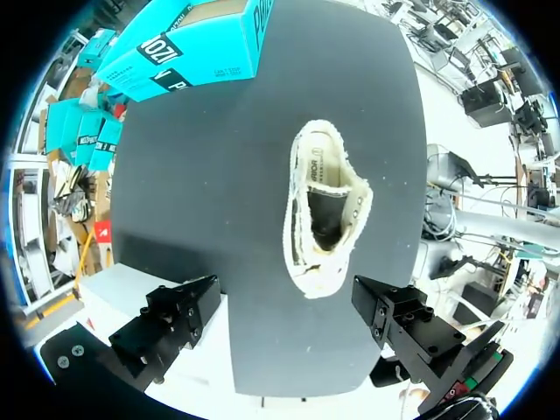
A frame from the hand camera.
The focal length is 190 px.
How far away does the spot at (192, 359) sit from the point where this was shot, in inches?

12.4 in

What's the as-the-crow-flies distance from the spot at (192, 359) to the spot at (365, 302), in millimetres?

482 mm

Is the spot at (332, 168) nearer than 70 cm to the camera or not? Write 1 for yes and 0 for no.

1

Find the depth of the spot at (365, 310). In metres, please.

0.079 m

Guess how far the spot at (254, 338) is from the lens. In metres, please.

0.316 m

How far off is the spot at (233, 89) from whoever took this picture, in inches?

10.6 in

